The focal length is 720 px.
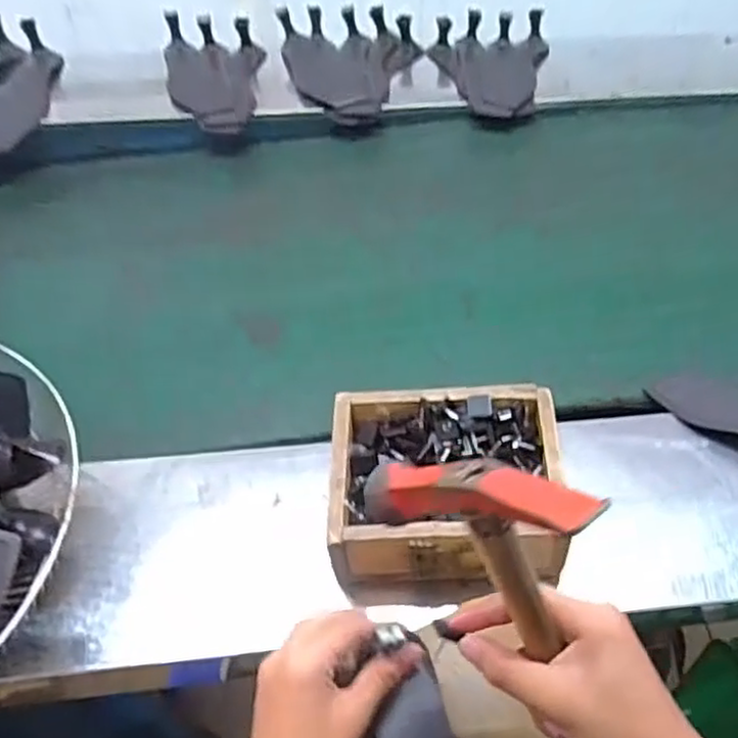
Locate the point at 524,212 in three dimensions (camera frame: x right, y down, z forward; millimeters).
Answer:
(204, -189, 948)

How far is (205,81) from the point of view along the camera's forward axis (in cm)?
114.4

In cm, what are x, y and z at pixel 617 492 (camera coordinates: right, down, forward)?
(22.1, 11.0, 60.5)

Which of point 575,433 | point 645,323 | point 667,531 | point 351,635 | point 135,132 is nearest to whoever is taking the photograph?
point 351,635

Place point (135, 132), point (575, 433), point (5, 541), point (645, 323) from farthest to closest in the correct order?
point (135, 132) > point (645, 323) > point (575, 433) > point (5, 541)

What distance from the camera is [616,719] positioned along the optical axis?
1.046 feet

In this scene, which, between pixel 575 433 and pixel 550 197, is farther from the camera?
pixel 550 197

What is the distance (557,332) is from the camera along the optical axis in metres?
0.76

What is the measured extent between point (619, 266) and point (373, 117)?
406mm

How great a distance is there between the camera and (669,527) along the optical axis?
56.9 centimetres

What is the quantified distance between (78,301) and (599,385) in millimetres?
561

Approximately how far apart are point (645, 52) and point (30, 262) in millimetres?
946

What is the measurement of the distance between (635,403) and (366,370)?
0.903ft

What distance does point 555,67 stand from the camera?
3.822 ft

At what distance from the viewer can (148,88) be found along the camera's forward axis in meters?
1.15

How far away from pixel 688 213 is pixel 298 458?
0.62 meters

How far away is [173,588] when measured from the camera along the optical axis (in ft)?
1.87

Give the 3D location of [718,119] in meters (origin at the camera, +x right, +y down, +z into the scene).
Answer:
(0.506, -0.347, 1.060)

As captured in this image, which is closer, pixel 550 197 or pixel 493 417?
pixel 493 417

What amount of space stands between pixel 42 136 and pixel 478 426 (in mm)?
835

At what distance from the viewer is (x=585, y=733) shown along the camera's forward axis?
0.32 m

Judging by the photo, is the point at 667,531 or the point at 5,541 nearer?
the point at 5,541

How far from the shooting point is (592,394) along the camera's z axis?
27.50 inches
